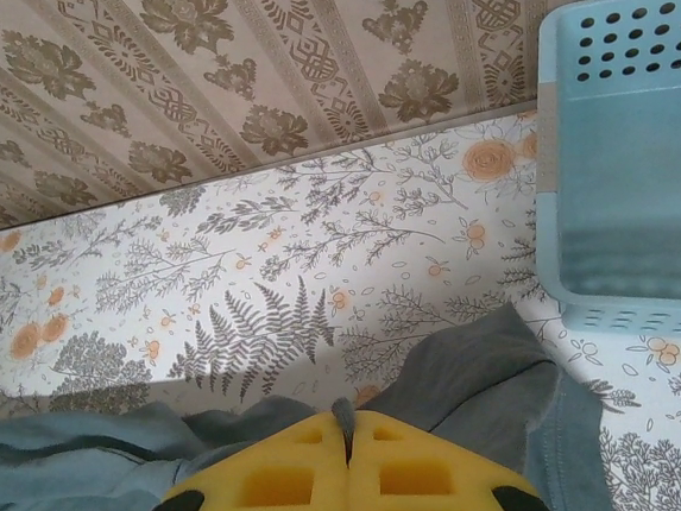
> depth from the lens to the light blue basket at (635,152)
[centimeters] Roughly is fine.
33
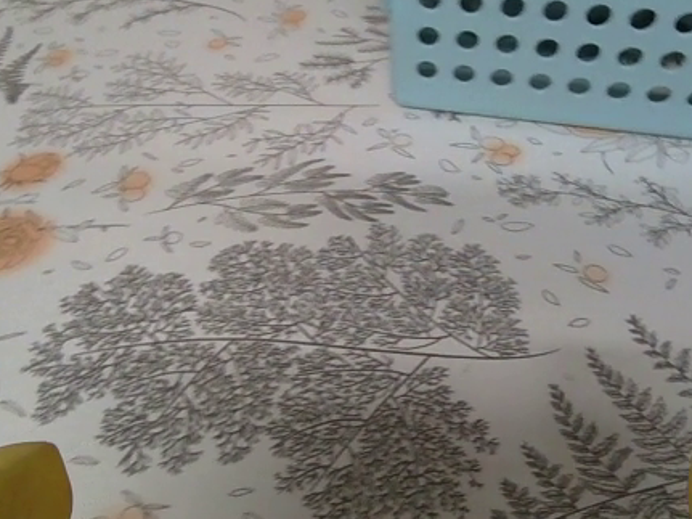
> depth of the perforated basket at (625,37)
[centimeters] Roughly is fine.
21
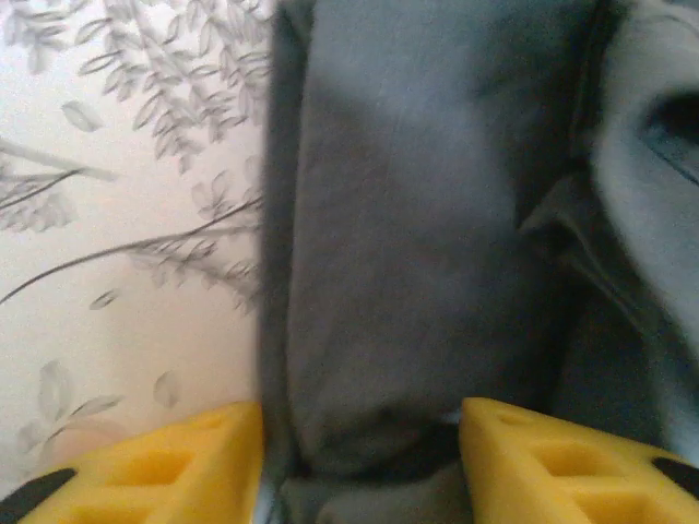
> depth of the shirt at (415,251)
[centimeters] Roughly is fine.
10
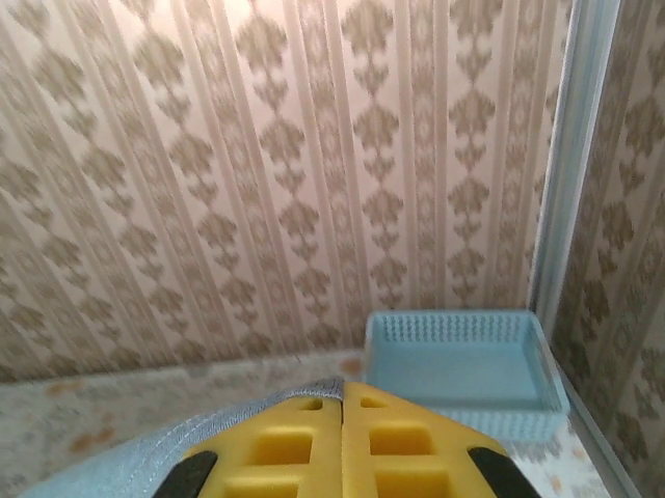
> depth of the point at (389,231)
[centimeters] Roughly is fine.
70
